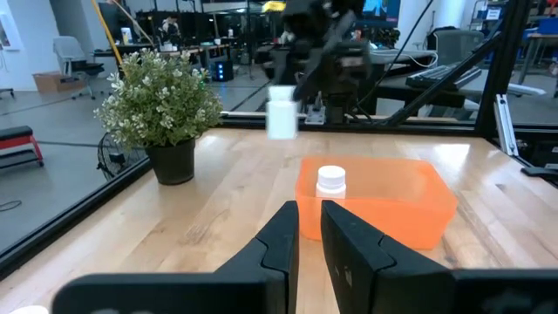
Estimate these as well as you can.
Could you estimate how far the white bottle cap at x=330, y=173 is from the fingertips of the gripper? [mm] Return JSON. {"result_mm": 260}
